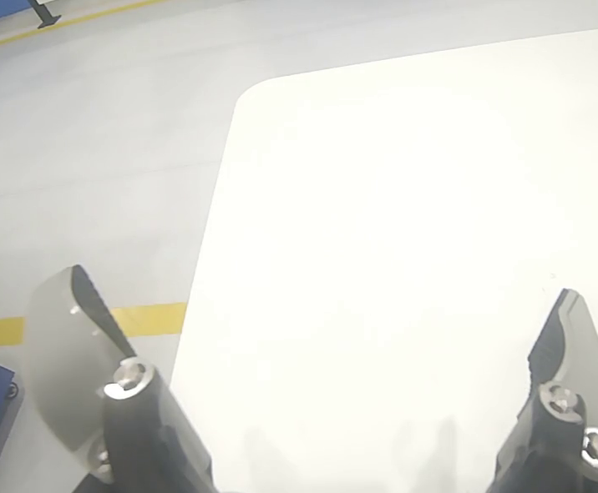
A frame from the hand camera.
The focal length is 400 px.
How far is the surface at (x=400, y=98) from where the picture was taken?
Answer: 47.1 centimeters
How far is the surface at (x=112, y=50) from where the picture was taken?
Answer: 258.4 centimeters
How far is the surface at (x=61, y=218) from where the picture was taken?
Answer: 171.4 centimeters
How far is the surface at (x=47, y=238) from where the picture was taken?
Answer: 165.8 centimeters
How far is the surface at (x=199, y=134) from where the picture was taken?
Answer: 180.9 centimeters
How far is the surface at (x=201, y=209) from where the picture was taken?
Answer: 151.8 centimeters
